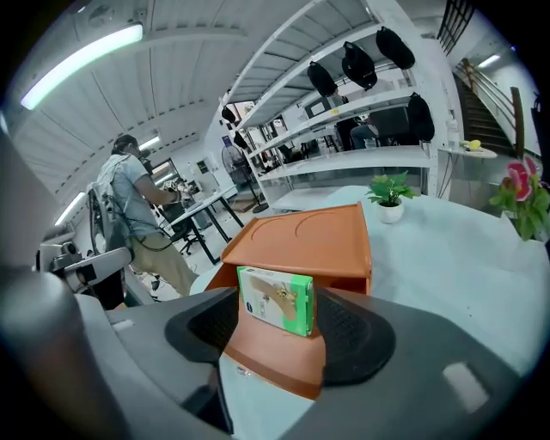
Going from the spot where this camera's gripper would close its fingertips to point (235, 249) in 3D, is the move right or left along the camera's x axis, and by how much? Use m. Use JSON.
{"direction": "left", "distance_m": 0.073}

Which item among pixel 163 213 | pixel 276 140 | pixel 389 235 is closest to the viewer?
pixel 389 235

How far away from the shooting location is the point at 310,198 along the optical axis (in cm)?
170.2

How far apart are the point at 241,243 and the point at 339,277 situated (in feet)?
0.641

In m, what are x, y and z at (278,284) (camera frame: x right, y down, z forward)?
(0.006, 0.075, 0.148)

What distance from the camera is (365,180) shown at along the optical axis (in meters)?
1.351

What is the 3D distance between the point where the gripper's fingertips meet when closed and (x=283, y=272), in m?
0.061

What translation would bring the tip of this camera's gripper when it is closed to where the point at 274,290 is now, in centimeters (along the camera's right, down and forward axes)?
(0.8, 3.3, 4.5)

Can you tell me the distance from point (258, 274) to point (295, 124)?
27.282ft

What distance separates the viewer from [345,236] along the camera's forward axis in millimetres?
166

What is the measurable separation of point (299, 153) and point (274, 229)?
283.3 cm

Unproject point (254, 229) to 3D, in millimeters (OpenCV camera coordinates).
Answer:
(-44, 17, 292)

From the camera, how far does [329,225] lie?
7.87 inches

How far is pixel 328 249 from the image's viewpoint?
0.530 ft

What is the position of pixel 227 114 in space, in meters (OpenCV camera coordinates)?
(-0.623, -1.441, 1.372)

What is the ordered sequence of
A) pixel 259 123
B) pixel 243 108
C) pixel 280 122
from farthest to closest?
pixel 280 122 → pixel 243 108 → pixel 259 123

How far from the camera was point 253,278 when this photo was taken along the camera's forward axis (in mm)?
174

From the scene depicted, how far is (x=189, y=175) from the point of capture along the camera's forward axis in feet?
12.137

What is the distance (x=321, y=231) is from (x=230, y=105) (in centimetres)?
698.3

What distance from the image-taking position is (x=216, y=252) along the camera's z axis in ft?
6.474

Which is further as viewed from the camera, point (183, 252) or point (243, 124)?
point (183, 252)

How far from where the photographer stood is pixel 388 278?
153 millimetres

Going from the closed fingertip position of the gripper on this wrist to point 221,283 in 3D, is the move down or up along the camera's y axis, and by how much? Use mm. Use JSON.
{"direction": "down", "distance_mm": 63}

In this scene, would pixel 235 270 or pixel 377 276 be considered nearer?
pixel 377 276

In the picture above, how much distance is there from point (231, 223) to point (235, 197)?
172.2 centimetres

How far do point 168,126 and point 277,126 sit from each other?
18.266 feet

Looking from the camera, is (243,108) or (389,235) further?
(243,108)
